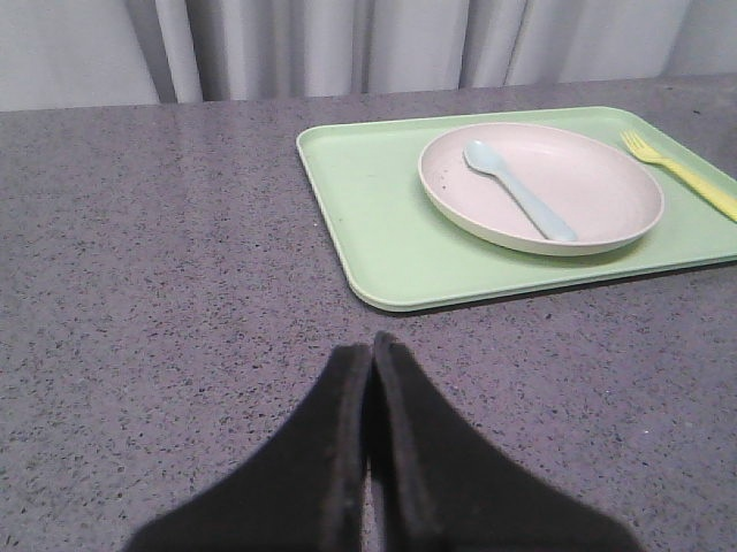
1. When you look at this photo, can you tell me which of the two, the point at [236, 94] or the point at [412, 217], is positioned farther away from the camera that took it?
the point at [236, 94]
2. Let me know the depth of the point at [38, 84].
57.1 cm
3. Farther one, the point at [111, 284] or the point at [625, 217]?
the point at [625, 217]
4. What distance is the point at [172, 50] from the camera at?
58.9 cm
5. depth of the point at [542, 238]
43.9 cm
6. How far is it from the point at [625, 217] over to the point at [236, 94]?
43.0 cm
